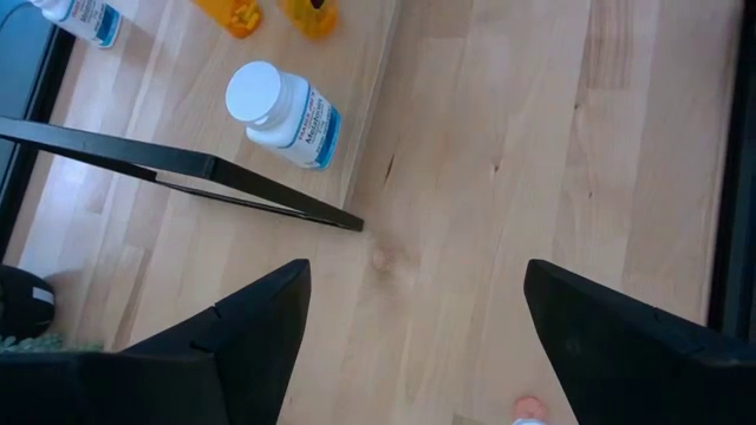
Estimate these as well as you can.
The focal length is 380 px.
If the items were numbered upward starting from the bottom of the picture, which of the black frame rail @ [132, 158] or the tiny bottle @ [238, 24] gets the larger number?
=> the tiny bottle
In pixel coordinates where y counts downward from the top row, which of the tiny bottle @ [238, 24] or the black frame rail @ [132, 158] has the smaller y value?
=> the tiny bottle
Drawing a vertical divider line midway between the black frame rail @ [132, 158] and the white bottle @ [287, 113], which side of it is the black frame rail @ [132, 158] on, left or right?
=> left
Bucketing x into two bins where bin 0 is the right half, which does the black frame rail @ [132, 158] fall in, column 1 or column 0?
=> column 1
